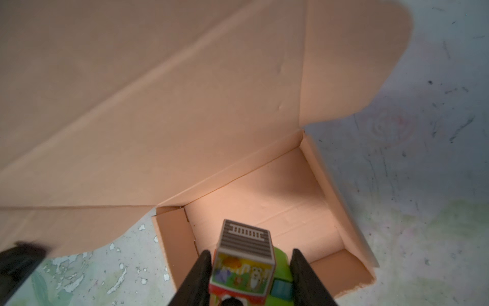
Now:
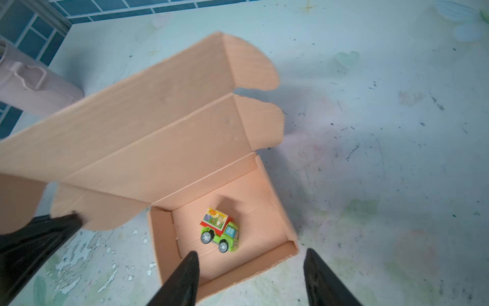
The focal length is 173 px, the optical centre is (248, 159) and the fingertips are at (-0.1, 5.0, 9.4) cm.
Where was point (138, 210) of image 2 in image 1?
[137, 217]
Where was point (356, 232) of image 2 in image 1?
[455, 246]
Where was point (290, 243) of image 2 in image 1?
[353, 258]
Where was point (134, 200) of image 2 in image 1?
[126, 207]
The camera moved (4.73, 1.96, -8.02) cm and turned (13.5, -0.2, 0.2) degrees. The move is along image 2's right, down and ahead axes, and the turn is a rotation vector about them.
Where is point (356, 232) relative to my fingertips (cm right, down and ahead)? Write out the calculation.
Match in image 1: (455, 246)
Lens distortion: small
With the camera's turn undone = (455, 246) rotated by (-13.5, 0.2, -0.2) degrees = (492, 305)
Parallax in x = 492 - 356 = 136 px
Pixels from centre = 492 - 248 = 244 px
Depth = (focal length · move right - pixels from centre · move ahead) / parallax = (173 · 4.73 - 244 · (-8.02)) / 136 = (818.29 - (-1956.88)) / 136 = 2775.17 / 136 = 20.4 cm
Right of the camera ≈ 12.8 cm
Down from the camera ≈ 8.0 cm
From the fingertips = (right, down, depth) - fingertips = (12.8, 8.0, 20.4) - (-0.1, 5.0, 9.4) = (12.9, 3.0, 11.0) cm
If I closed now, would that point be between the fingertips? no
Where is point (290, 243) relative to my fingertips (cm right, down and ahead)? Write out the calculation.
Match in image 1: (353, 258)
Lens distortion: small
With the camera's turn undone = (353, 258) rotated by (-13.5, 0.2, -0.2) degrees = (375, 322)
Parallax in x = 375 - 290 = 85 px
Pixels from centre = 375 - 248 = 127 px
Depth = (focal length · move right - pixels from centre · move ahead) / parallax = (173 · 4.73 - 127 · (-8.02)) / 85 = (818.29 - (-1018.54)) / 85 = 1836.83 / 85 = 21.6 cm
Right of the camera ≈ 5.2 cm
Down from the camera ≈ 9.8 cm
From the fingertips = (right, down, depth) - fingertips = (5.2, 9.8, 21.6) - (-0.1, 5.0, 9.4) = (5.3, 4.8, 12.2) cm
If I closed now, would that point be between the fingertips? no
